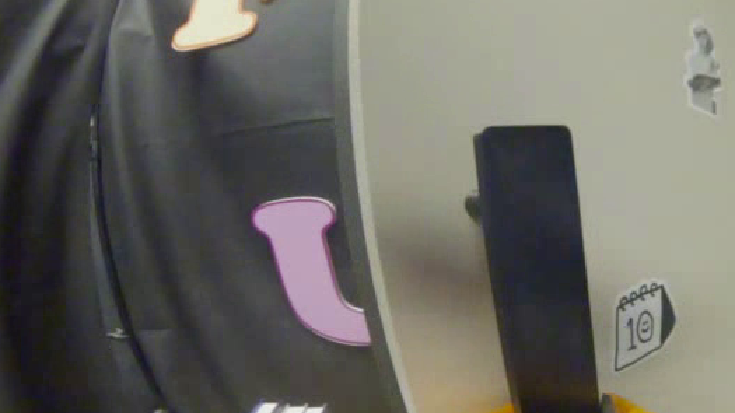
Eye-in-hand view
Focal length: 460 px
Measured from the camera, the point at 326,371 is 71 cm away.
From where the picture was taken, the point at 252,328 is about 69 cm away.
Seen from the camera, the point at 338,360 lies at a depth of 70 cm.
